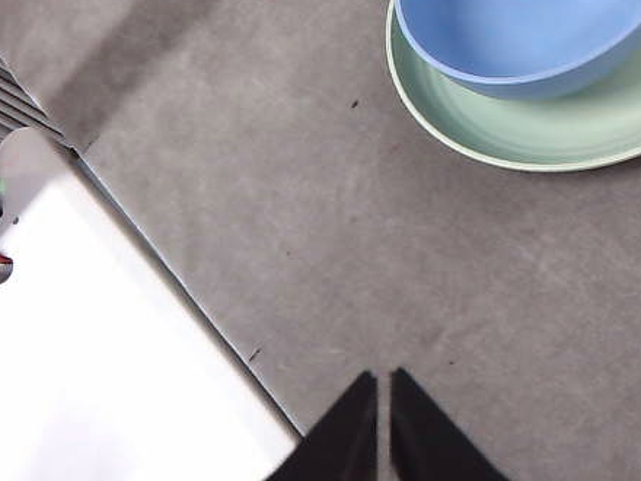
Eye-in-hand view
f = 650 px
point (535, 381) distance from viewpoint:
11.6 inches
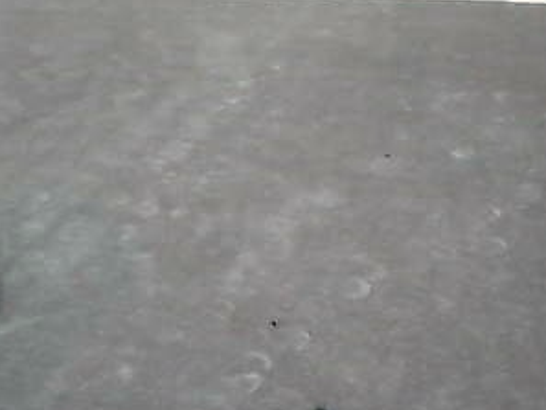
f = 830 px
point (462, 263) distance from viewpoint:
14.5 inches
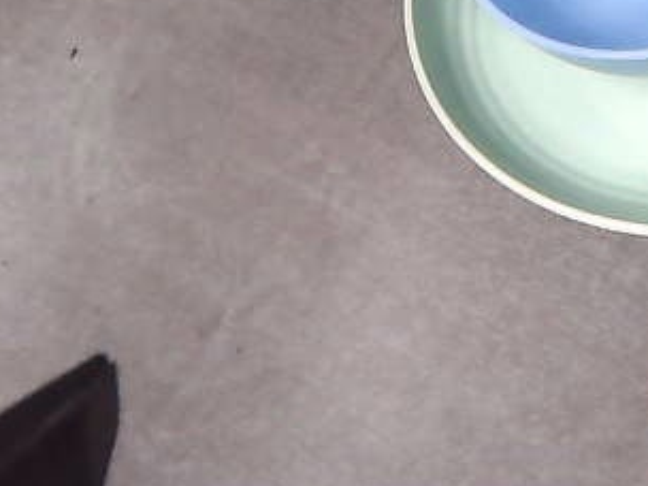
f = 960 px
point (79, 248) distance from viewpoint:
15.9 inches
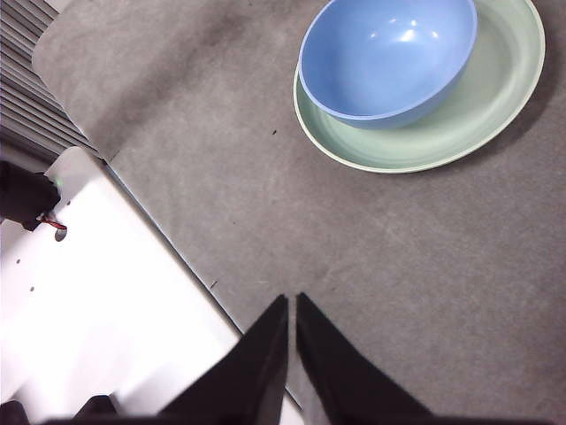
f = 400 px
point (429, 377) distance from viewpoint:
10.8 inches
